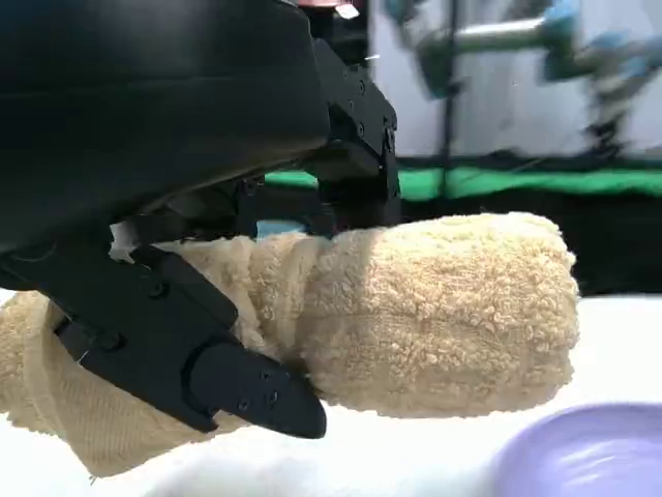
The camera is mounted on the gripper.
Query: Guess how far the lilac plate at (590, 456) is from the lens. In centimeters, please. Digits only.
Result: 19.9
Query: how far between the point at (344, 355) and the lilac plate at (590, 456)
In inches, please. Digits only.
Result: 6.7
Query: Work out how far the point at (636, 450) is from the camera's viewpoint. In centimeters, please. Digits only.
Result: 20.1
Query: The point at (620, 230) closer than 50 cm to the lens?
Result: No
